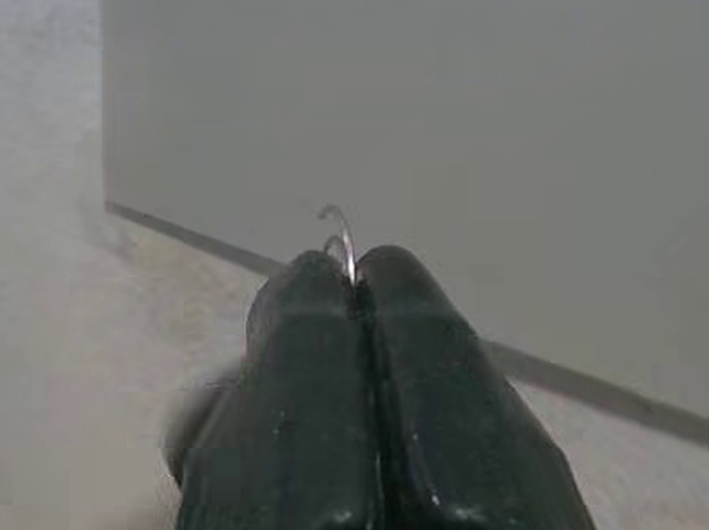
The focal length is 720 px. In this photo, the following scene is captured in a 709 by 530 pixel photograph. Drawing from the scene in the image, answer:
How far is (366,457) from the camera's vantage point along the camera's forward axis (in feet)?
0.201

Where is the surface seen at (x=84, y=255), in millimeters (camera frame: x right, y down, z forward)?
(-124, -4, 319)

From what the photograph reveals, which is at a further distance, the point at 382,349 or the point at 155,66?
the point at 155,66

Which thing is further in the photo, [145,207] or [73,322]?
[73,322]

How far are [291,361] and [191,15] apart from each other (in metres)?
0.205

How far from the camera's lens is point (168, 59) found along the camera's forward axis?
10.04 inches

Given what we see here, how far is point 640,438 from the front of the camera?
199mm

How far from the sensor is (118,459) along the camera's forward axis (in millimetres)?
350

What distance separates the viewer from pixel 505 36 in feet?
0.609

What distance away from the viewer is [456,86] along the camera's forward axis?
19.7 centimetres

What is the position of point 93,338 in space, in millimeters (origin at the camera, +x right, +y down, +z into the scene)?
(-124, 35, 333)

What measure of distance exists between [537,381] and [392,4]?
11.5 centimetres

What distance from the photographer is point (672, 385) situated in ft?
0.623

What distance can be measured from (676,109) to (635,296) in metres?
0.048

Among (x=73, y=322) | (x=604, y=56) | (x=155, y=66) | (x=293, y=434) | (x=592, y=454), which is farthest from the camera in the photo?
(x=73, y=322)

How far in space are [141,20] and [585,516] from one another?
244 mm

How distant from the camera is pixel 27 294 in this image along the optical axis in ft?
1.166
